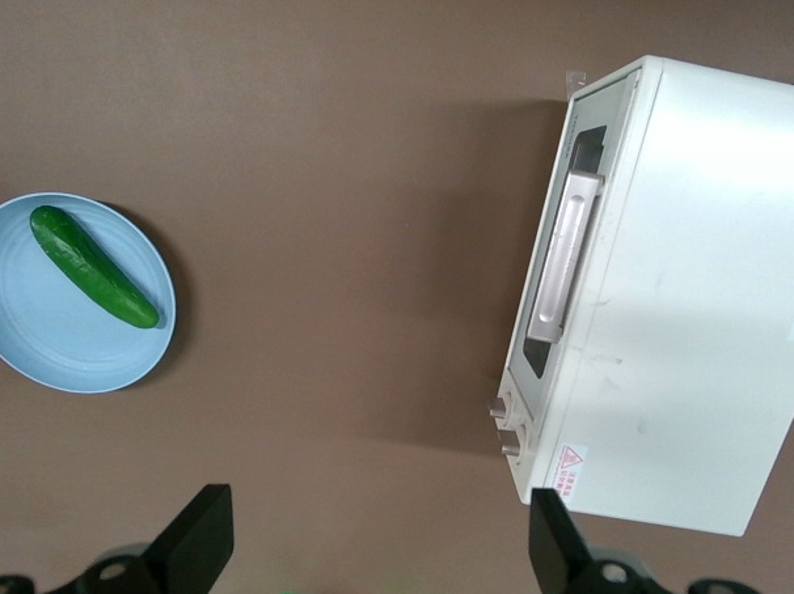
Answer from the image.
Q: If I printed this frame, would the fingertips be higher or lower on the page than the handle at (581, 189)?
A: lower
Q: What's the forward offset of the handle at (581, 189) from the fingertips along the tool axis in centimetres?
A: 23.6 centimetres
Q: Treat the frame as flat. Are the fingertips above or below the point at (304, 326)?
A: below
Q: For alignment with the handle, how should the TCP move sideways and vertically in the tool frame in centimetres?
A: 12.6 centimetres to the right, then 11.8 centimetres up
